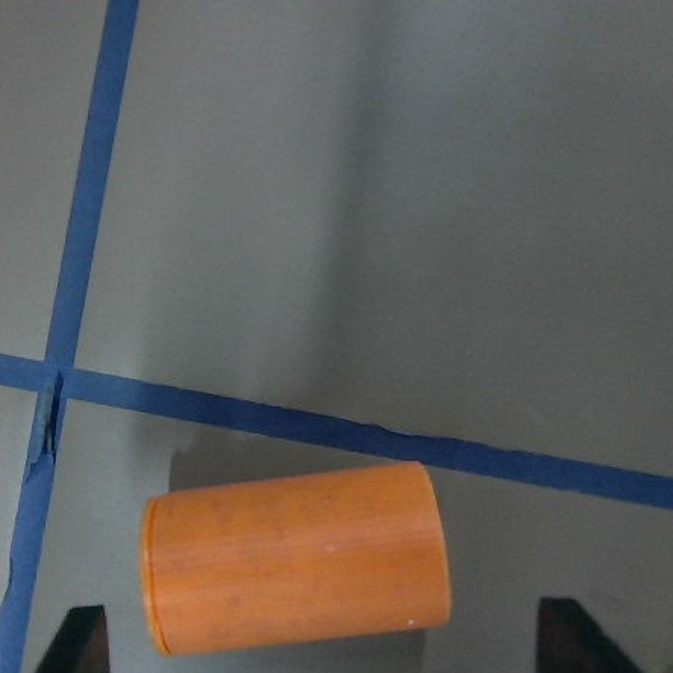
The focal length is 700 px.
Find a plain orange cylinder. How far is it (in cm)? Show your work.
Pixel: (291, 560)
Endpoints: (141, 576), (444, 542)
Span in pixels = sqrt((444 - 141)^2 + (576 - 542)^2) = 305 px
Real span ≈ 7.9 cm
Depth = focal length * real span / span in pixels = 700 * 7.9 / 305 = 18.1 cm
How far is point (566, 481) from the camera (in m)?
0.222
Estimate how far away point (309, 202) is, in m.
0.223
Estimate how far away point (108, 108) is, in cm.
22.5
